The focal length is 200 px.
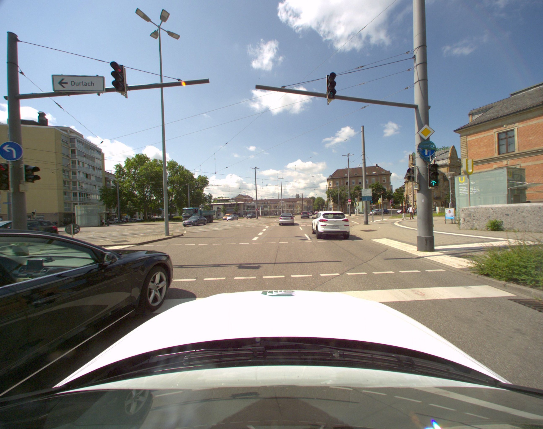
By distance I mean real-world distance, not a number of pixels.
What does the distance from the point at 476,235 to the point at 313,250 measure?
8.22 m

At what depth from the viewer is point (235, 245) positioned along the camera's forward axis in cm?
980

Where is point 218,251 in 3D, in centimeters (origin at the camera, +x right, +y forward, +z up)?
(-234, 831, -154)

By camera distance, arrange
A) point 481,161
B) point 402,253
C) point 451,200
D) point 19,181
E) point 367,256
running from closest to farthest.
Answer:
1. point 367,256
2. point 402,253
3. point 451,200
4. point 481,161
5. point 19,181

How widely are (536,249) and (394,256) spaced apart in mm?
2988

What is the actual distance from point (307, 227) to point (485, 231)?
39.0 feet

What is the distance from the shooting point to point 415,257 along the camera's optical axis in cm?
673

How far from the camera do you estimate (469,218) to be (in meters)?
12.2

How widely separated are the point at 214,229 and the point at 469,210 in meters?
18.9

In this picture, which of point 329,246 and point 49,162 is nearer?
point 329,246

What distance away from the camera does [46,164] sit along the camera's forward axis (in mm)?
46426

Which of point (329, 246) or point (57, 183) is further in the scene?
point (57, 183)

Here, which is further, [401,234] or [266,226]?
[266,226]

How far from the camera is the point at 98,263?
2353mm

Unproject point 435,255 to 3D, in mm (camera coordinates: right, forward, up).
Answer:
(5306, 6742, -1372)

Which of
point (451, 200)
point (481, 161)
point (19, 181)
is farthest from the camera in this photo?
point (19, 181)

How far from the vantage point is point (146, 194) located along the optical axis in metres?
58.4

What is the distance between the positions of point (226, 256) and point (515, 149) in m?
31.8

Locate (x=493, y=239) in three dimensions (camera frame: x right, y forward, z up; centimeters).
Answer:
(931, 868, -109)

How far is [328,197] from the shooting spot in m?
79.3

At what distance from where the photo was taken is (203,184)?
252 feet

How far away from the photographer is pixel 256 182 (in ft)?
181

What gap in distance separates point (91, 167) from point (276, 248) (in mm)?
73417
